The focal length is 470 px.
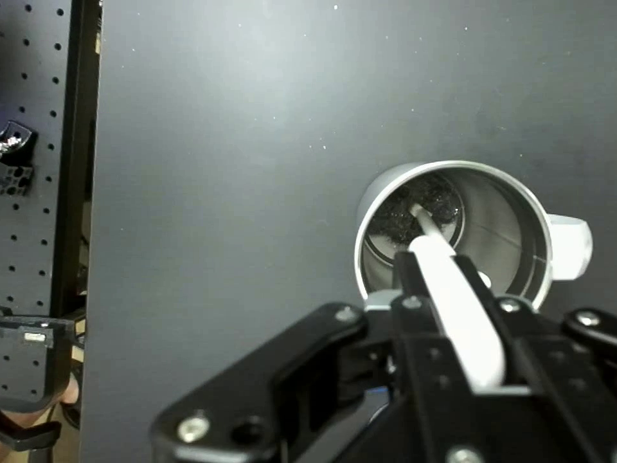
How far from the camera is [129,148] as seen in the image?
45.2cm

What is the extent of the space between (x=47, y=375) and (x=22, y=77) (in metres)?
0.28

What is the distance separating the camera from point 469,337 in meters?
0.12

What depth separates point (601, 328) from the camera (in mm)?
111

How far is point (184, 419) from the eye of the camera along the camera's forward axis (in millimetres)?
86

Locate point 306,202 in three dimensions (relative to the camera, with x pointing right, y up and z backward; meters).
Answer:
(-0.001, 0.027, -0.434)

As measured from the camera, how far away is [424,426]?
2.92 inches

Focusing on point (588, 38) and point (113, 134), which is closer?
point (588, 38)

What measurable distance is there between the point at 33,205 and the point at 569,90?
0.50 meters

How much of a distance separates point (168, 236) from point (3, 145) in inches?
6.35

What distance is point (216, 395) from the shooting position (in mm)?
92

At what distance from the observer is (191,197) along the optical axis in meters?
0.45

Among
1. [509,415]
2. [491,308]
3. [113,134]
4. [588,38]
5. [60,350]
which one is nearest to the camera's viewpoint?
[509,415]

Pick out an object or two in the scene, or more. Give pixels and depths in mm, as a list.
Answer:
- handle (459, 314): 126 mm

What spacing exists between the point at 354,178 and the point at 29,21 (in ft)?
1.06

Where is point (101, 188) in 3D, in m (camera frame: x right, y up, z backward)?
(-0.192, 0.040, -0.460)

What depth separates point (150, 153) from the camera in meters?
0.45
